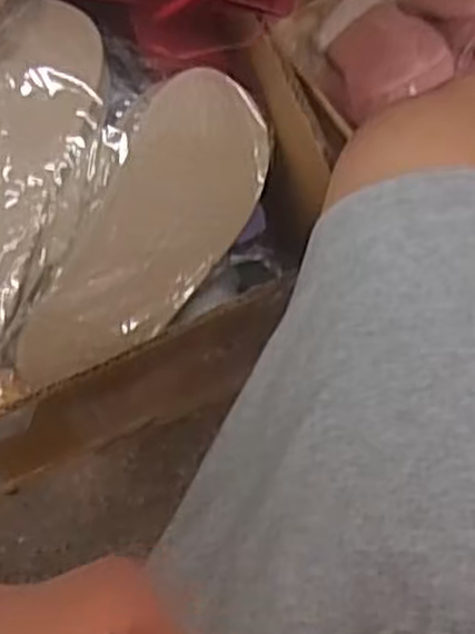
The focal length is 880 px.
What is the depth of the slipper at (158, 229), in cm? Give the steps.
Opposite edges: (215, 70), (35, 390)
Physical size across the line of sight: about 26.7 cm
Apparent size = sqrt((215 - 35)^2 + (390 - 70)^2) = 367 px
Distance = focal length * physical size / apparent size = 880 * 26.7 / 367 = 64.0 cm
